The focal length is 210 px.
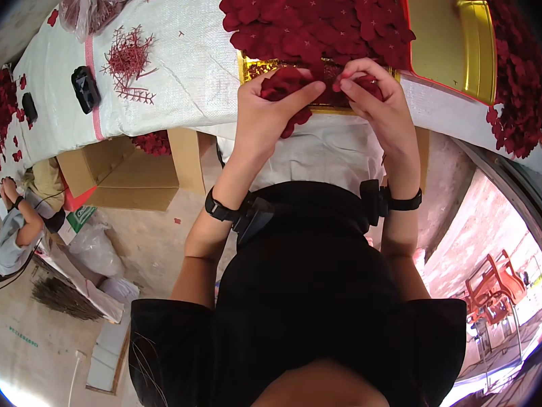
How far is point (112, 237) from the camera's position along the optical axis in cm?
144.6

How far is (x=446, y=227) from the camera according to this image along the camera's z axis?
3.929 feet

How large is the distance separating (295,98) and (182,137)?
0.468 meters

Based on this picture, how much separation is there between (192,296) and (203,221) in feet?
0.373

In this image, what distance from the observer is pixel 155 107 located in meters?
0.302

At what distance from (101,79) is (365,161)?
0.557 m

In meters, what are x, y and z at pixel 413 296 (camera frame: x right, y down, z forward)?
(0.202, 0.130, 0.222)

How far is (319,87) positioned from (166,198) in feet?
2.040

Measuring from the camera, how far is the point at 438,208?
1.125m

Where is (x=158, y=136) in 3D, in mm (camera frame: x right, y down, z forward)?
(-520, -313, 830)

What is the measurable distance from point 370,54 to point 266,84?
0.514 feet

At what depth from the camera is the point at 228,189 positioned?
0.252 m

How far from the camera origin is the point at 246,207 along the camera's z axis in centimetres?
27.7

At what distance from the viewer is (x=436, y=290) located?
187.3 cm

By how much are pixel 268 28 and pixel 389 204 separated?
0.286 meters

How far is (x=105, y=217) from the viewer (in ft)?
4.348

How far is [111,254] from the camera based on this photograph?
1389 mm

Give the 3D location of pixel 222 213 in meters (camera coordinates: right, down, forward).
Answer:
(-0.063, 0.013, 0.270)
